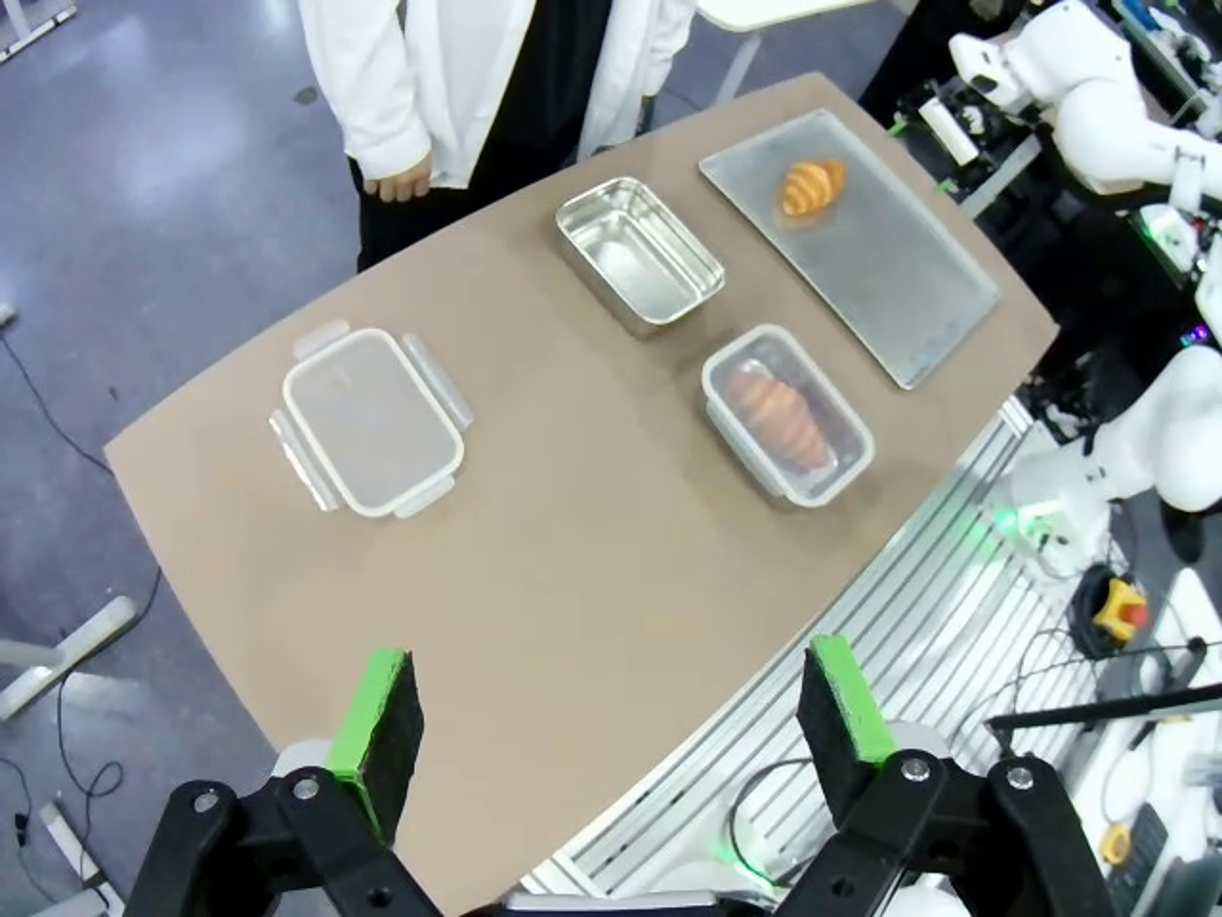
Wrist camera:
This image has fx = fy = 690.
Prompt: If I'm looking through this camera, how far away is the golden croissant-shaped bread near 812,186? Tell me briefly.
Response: Estimated at 0.856 meters.

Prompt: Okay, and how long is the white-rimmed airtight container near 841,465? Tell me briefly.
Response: Best guess, 0.198 meters.

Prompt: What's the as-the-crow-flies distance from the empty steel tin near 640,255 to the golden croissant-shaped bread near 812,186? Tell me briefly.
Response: Somewhere around 0.273 meters.

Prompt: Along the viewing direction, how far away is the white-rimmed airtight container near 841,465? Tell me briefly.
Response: Its depth is about 0.743 meters.

